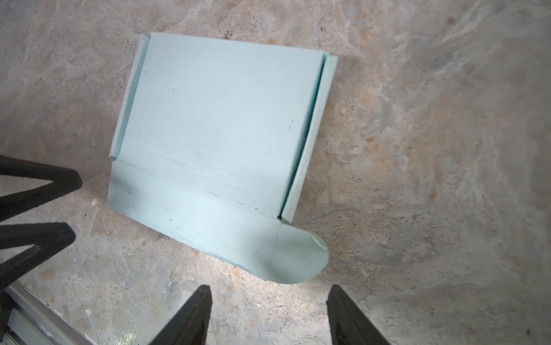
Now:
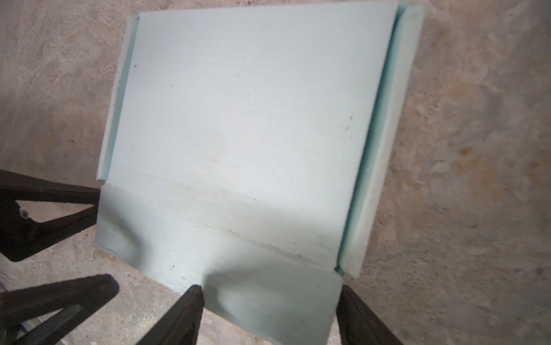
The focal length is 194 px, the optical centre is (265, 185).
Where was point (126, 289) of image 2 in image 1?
[120, 259]
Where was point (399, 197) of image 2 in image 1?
[330, 172]
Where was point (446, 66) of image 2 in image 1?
[358, 83]
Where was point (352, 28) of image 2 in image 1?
[287, 57]
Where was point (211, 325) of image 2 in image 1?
[193, 281]
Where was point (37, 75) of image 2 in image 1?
[43, 78]
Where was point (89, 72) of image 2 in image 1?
[93, 77]
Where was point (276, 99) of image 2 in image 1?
[240, 100]
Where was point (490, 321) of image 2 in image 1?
[387, 254]
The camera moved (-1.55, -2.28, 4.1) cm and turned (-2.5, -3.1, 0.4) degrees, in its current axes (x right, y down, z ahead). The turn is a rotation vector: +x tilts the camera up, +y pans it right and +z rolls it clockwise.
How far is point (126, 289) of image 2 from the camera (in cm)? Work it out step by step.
Match in image 1: (120, 259)
Lens distortion: small, but non-square pixels can throw off triangulation
Depth by eye: about 17.3 cm
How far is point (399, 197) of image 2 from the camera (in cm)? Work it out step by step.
Match in image 1: (330, 172)
Lens distortion: small
Without the rotation = (330, 172) rotated by (2.5, 3.1, -0.4) degrees = (342, 163)
Parallax in x = 342 - 399 = -57 px
Pixels from centre = 342 - 265 = 77 px
Depth = (focal length * move right - pixels from centre * move ahead) / parallax = (194 * (-1.55) - 77 * 4.1) / (-57) = (-300.7 - 315.7) / (-57) = -616.4 / (-57) = 10.8 cm
